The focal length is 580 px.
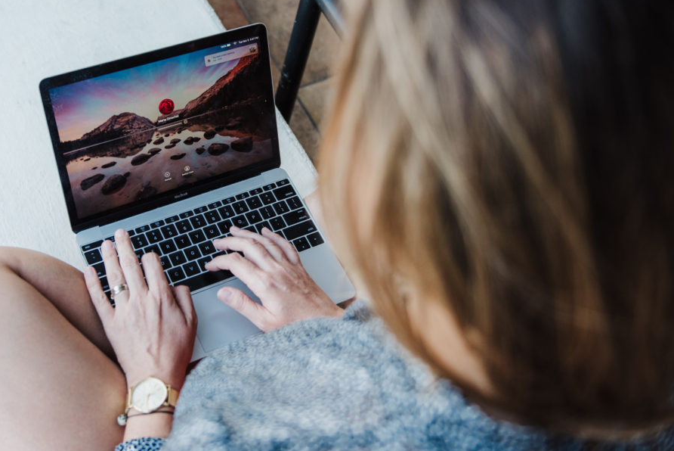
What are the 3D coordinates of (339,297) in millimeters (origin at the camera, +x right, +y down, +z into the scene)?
(4, 104, 844)

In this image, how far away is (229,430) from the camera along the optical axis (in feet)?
1.60

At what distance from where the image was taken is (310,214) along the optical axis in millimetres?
885

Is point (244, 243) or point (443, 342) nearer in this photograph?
point (443, 342)

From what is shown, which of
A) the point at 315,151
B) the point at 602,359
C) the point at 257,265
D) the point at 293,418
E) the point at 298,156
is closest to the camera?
the point at 602,359

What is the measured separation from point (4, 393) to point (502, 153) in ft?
1.97

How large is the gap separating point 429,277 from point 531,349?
3.1 inches

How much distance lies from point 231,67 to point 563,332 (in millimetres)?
571

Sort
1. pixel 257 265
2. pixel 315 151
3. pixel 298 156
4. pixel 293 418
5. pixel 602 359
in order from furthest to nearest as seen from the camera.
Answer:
pixel 315 151, pixel 298 156, pixel 257 265, pixel 293 418, pixel 602 359

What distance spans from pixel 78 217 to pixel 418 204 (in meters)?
0.61

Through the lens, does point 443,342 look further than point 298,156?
No

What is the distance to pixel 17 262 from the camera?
725 millimetres

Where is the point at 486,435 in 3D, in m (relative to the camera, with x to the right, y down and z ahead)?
(0.11, 0.15, 0.42)

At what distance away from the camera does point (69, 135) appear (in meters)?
0.72

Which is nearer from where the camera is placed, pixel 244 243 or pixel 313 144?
pixel 244 243

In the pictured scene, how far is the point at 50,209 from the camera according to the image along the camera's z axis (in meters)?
0.82

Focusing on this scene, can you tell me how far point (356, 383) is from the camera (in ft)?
1.66

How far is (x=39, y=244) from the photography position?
0.80m

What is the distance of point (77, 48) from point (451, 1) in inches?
32.8

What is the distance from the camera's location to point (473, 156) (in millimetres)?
301

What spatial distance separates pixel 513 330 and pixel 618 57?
163 millimetres

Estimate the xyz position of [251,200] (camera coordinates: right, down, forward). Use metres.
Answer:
(-0.13, -0.04, 0.87)

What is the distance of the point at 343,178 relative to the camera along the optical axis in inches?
14.5
